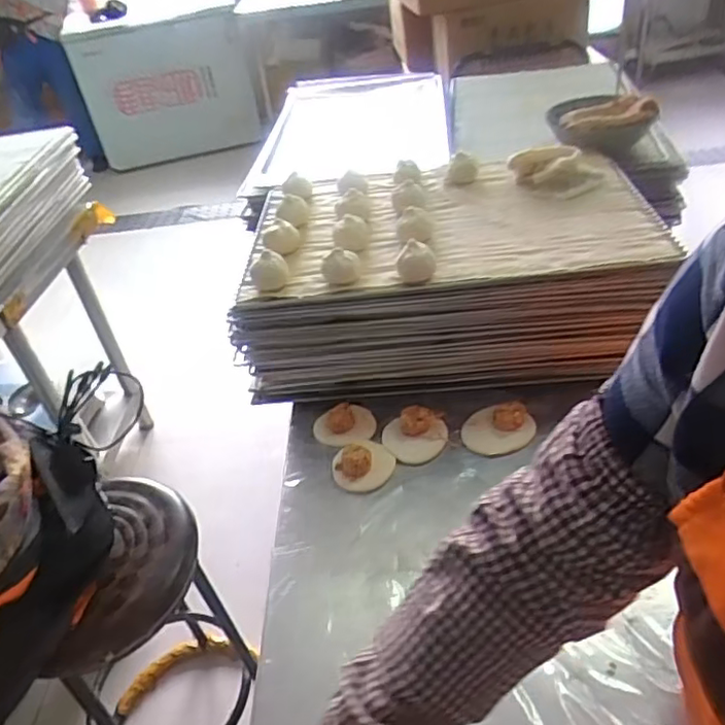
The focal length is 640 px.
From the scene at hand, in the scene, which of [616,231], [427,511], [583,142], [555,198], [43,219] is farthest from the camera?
[43,219]

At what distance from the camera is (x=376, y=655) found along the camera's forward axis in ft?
1.430

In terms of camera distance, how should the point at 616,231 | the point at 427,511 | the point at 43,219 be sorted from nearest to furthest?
the point at 427,511
the point at 616,231
the point at 43,219

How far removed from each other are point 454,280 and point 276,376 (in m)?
0.292

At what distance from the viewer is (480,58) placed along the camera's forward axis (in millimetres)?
2628

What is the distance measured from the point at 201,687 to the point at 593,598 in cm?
129.4

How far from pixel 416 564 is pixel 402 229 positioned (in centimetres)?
47.6

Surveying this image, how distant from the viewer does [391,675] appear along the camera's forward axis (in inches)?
16.43

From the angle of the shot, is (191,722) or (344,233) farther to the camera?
(191,722)

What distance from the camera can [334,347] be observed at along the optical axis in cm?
90.4

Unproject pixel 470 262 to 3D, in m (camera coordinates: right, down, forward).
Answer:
(0.148, -0.138, 0.876)

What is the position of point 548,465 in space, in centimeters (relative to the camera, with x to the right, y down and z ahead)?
(11.2, 6.2, 38.4)

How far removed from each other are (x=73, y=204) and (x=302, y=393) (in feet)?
3.821

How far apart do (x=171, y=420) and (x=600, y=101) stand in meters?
1.590

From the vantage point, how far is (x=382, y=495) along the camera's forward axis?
0.808m

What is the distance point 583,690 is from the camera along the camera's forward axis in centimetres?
59.5

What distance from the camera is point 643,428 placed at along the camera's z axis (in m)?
0.315

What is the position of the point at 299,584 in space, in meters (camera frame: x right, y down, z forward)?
(-0.071, 0.250, 0.717)

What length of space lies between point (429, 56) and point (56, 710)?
2500mm

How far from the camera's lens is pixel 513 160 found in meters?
1.071

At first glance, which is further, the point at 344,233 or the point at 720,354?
the point at 344,233

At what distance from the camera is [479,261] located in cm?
87.6

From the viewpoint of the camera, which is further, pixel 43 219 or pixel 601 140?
pixel 43 219
